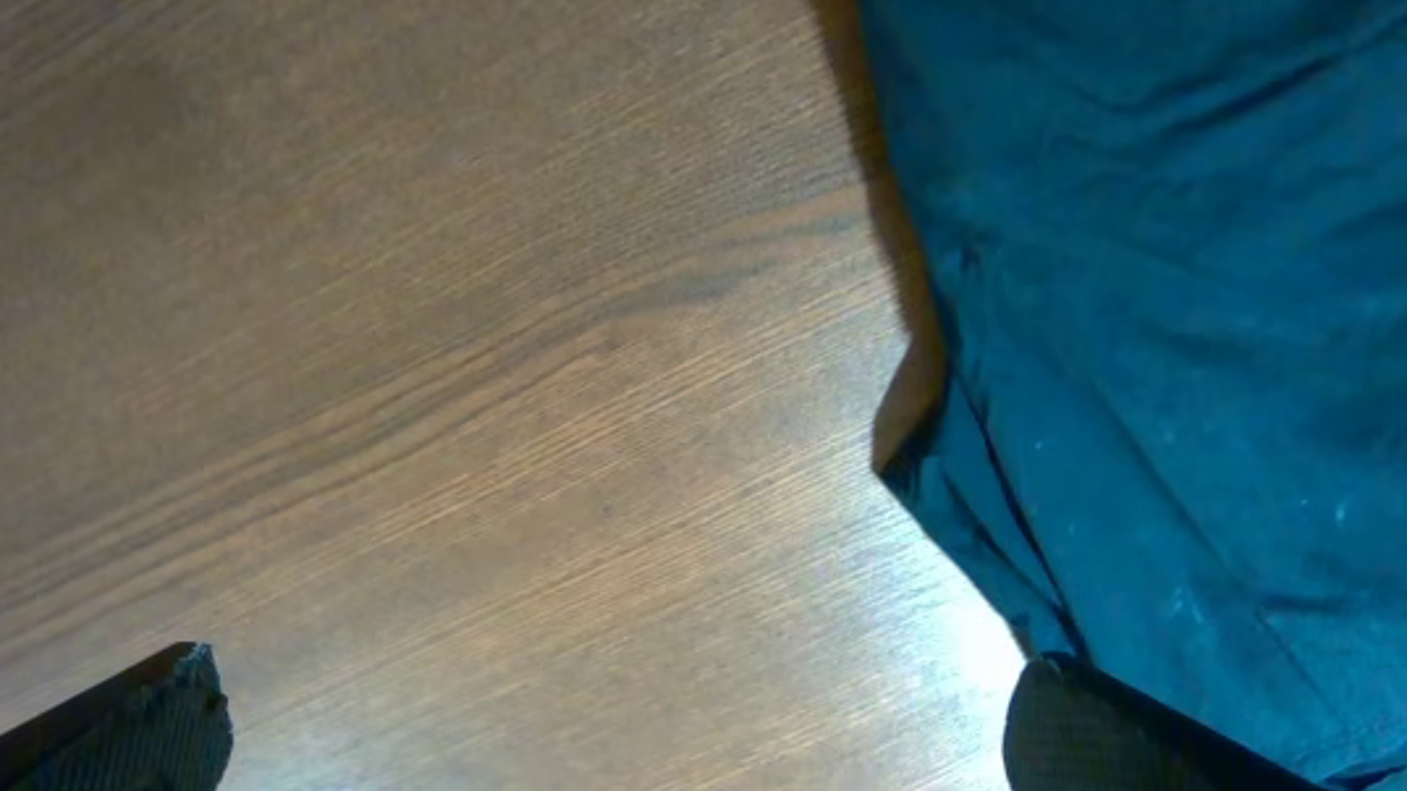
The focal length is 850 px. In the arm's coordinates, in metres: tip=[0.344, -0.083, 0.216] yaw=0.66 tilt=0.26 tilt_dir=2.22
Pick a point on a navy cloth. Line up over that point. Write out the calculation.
Navy cloth: at (1167, 82)
Going straight down, the gripper lands at: (617, 372)
Gap right in the picture ≈ 0.171 m
Gap up in the picture ≈ 0.100 m
Picture right, in the arm's axes = (cos(yaw), sin(yaw)) = (cos(0.66), sin(0.66)) = (0.790, 0.613)
Picture up, in the arm's axes = (-sin(yaw), cos(yaw)) = (-0.613, 0.790)
Move = gap right · picture right + gap up · picture up = 0.171 · (0.790, 0.613) + 0.100 · (-0.613, 0.790) = (0.074, 0.184) m
Goal = tip + move = (0.344, -0.083) + (0.074, 0.184) = (0.418, 0.101) m
Length of the move = √(0.074² + 0.184²) = 0.198 m
Already lined up (within 0.02 m)? 0.198 ≥ 0.02, so no
